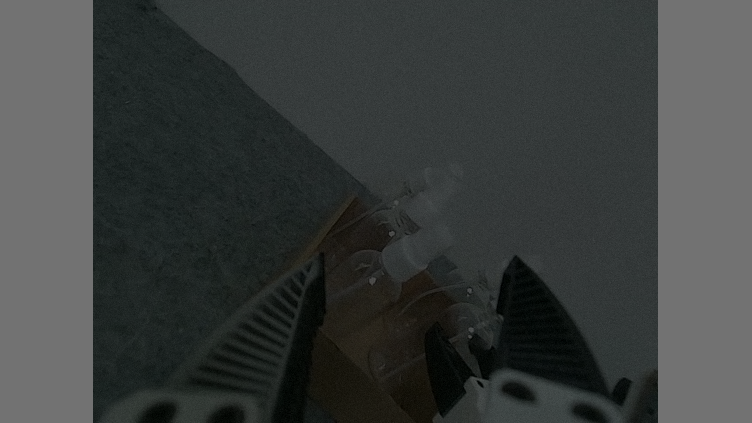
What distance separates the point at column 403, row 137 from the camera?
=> 0.559 m
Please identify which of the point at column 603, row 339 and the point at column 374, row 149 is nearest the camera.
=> The point at column 374, row 149
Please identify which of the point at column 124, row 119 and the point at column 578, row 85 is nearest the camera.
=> The point at column 124, row 119
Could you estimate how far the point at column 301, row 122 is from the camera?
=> 0.556 m
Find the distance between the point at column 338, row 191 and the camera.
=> 0.524 m
